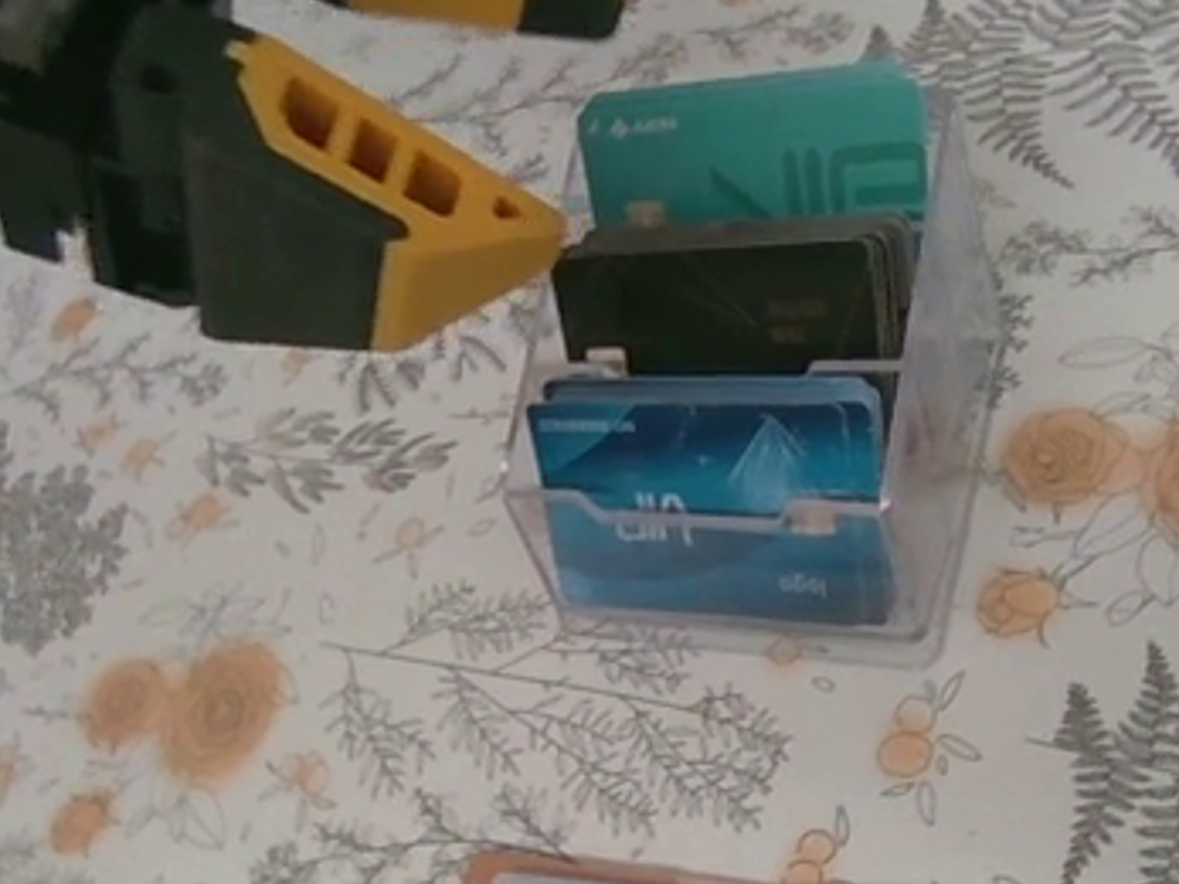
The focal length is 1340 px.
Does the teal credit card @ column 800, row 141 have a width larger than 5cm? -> nope
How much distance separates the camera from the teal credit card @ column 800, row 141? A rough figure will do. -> Looks like 31cm.
